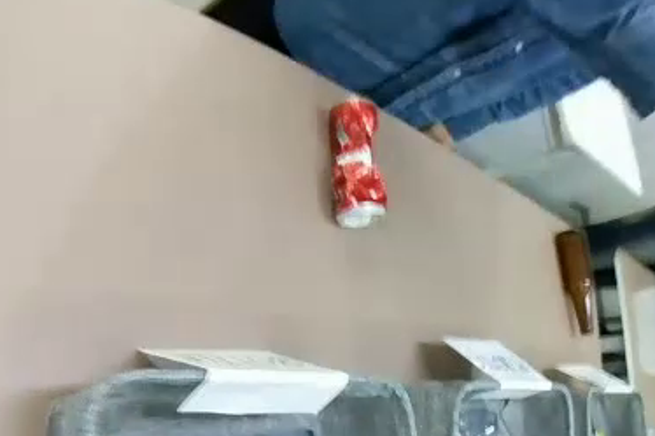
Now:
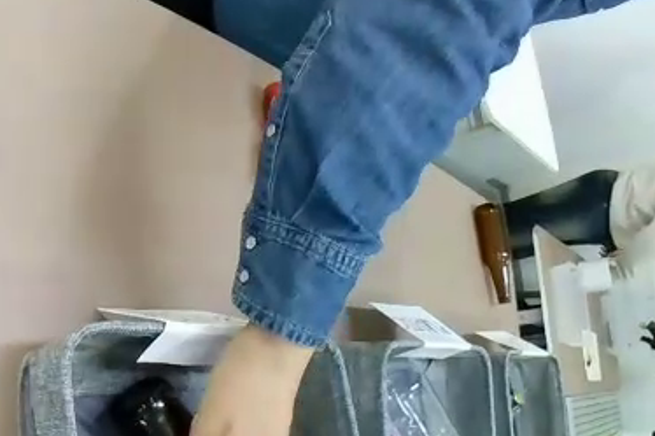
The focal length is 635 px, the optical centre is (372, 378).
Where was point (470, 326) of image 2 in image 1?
[549, 359]
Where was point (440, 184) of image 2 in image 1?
[520, 209]
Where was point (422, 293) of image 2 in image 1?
[501, 329]
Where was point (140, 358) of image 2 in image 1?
[181, 407]
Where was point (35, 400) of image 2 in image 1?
out of view
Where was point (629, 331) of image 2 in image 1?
out of view
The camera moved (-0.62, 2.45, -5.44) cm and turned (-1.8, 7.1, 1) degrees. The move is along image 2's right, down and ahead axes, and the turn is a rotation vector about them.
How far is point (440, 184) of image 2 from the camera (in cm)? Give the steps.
Match in image 1: (520, 209)
Lens distortion: too large to triangulate
Estimated depth ≈ 106.2 cm
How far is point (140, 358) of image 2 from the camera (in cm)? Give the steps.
Match in image 1: (181, 407)
Lens distortion: too large to triangulate
Estimated depth ≈ 45.2 cm
